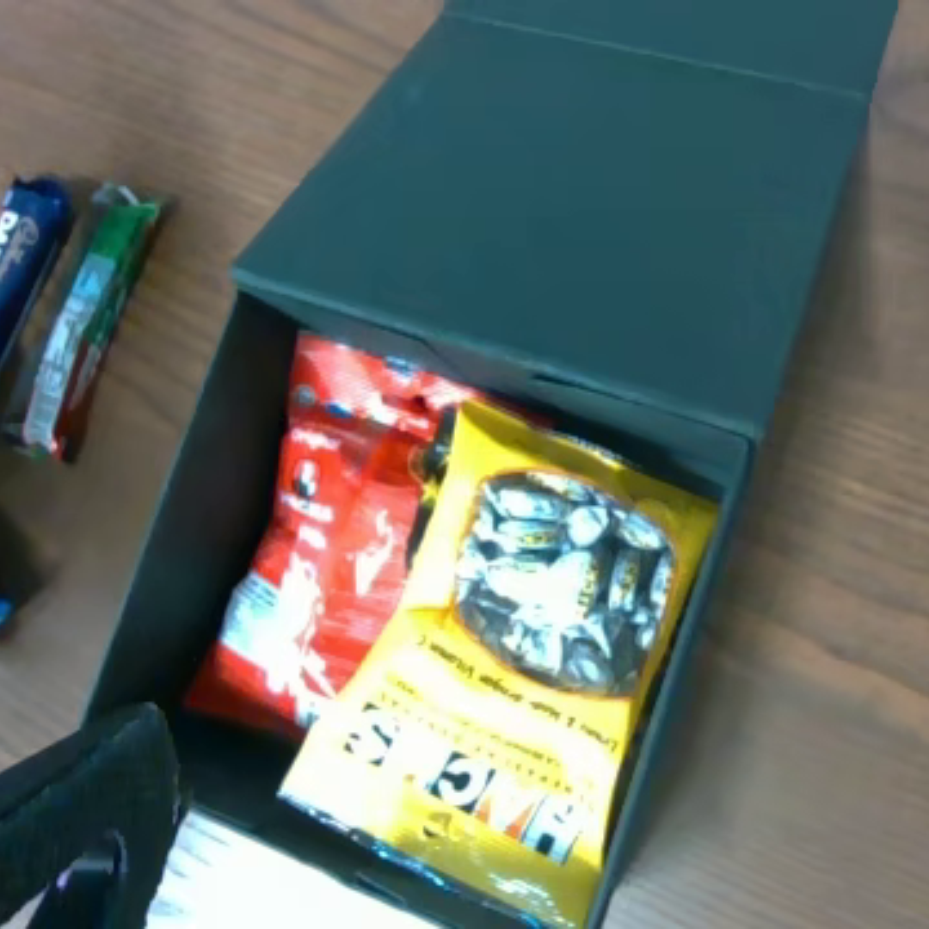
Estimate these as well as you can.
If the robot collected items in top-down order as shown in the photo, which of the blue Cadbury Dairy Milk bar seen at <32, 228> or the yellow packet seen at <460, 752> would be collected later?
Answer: The yellow packet
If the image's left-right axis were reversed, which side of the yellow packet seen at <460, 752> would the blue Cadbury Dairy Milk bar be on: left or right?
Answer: Right
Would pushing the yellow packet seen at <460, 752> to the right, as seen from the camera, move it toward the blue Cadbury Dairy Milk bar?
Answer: No
